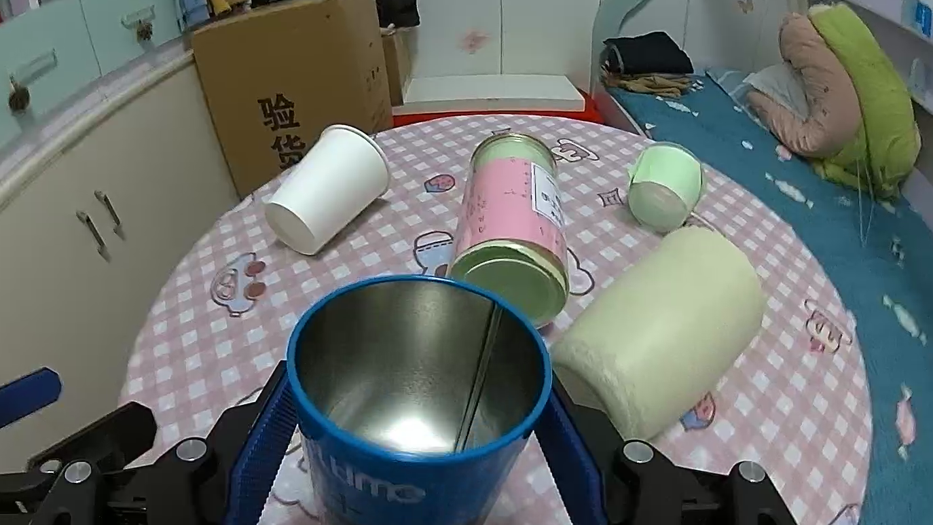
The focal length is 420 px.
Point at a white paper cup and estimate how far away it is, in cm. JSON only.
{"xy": [341, 174], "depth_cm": 30.2}
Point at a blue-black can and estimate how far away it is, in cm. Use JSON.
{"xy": [420, 383], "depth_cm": 13.9}
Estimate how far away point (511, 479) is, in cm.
17.4
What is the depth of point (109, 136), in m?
0.683
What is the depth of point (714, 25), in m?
1.188
